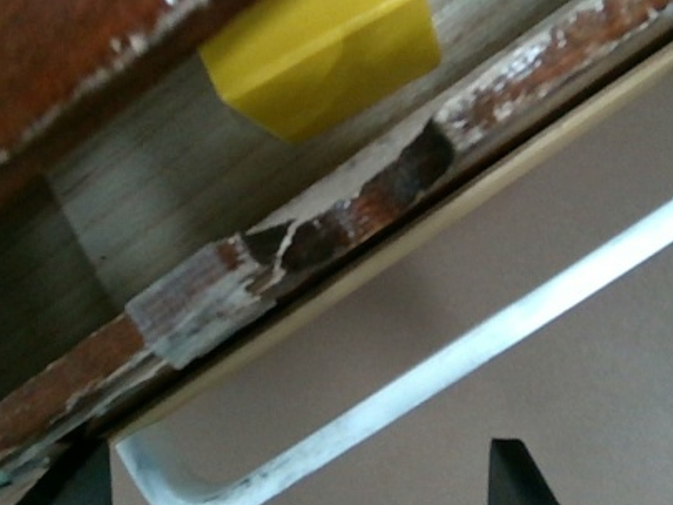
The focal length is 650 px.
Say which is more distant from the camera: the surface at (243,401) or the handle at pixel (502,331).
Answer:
the surface at (243,401)
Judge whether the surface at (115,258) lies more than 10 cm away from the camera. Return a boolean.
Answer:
true
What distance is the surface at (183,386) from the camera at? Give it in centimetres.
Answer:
14.2 cm
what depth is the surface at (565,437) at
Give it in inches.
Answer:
11.0 in
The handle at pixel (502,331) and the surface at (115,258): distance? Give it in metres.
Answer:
0.107 m
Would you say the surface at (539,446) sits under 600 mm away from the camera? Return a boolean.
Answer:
true
